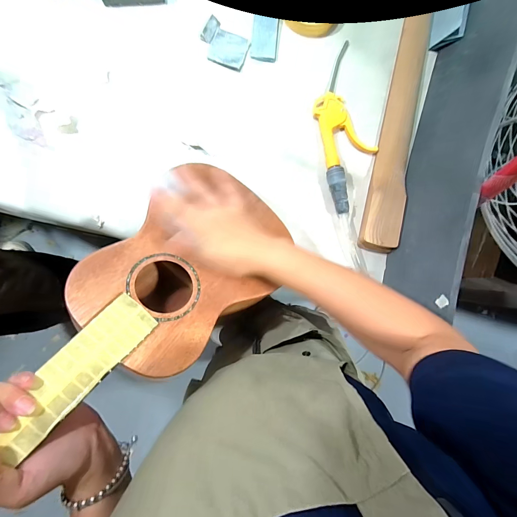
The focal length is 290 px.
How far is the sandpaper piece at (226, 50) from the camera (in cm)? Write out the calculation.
Endpoints: (209, 43), (246, 57)
Real size ≈ 6.5 cm
Apparent size = √((246 - 209)² + (57 - 43)²) = 40 px
Distance = focal length × real size / apparent size = 290 × 6.5 / 40 = 47.1 cm
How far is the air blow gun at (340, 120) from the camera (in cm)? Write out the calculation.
Endpoints: (348, 41), (338, 214)
Real size ≈ 28.8 cm
Apparent size = √((348 - 338)² + (214 - 41)²) = 173 px
Distance = focal length × real size / apparent size = 290 × 28.8 / 173 = 48.3 cm
